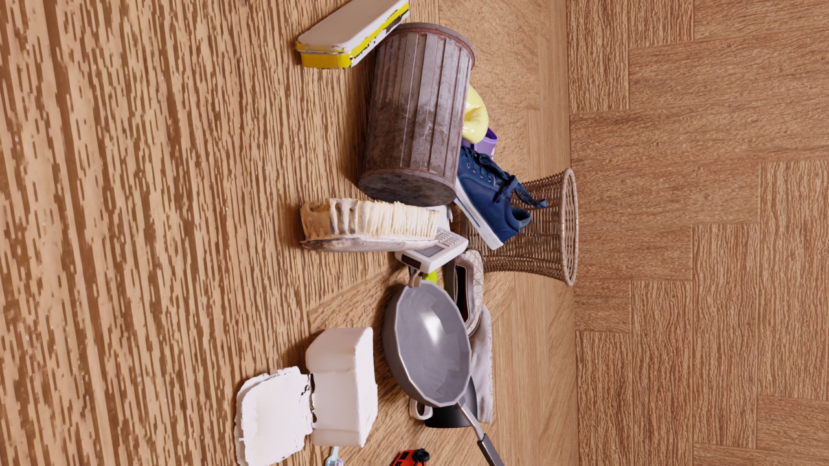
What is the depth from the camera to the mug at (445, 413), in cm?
92.2
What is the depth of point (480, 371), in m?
1.026
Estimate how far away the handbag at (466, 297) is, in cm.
101.9
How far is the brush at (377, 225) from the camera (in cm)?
69.7
